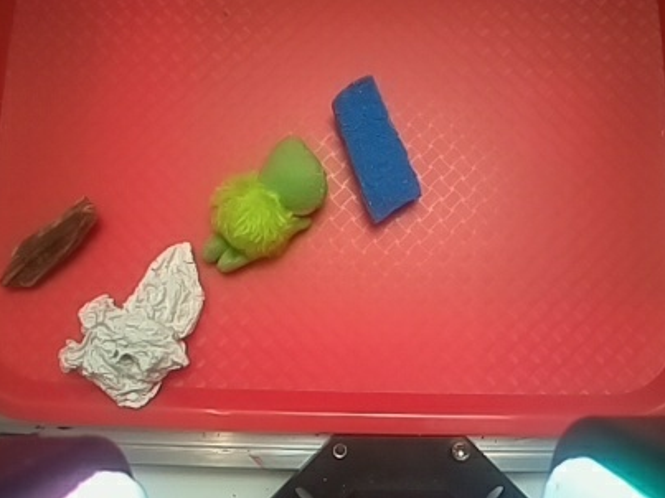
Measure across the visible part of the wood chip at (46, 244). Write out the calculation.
Actual size ≈ 2.3 cm
Endpoints: (37, 233), (62, 263)
Size in pixels = √((62 - 37)² + (263 - 233)²) = 39 px
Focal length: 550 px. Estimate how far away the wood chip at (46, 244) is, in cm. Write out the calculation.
Depth = focal length · actual size / size in pixels = 550 · 2.3 / 39 = 32.4 cm
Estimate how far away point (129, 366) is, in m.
0.302
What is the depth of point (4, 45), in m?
0.334
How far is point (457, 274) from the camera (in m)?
0.321
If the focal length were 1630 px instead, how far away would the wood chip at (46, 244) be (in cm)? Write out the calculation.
Depth = focal length · actual size / size in pixels = 1630 · 2.3 / 39 = 96.1 cm
